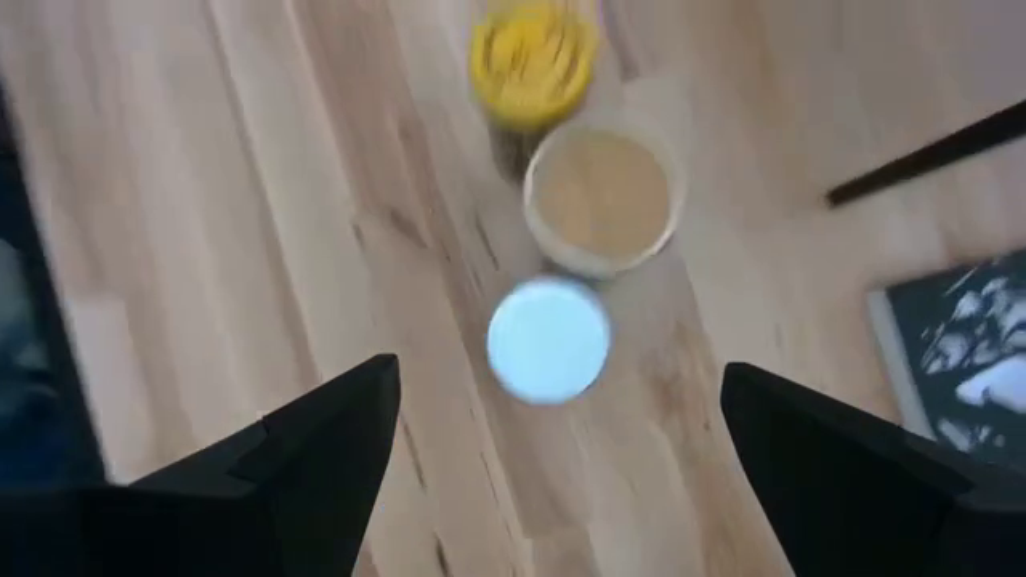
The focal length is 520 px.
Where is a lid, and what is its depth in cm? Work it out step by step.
Pixel: (533, 48)
Edges: (470, 65), (592, 65)
Apparent size = 592 − 470 = 122 px
Actual size ≈ 4.6 cm
Distance = focal length × actual size ÷ apparent size = 520 × 4.6 ÷ 122 = 19.6 cm
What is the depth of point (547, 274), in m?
0.300
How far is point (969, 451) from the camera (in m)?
0.261
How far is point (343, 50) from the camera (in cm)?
31.3
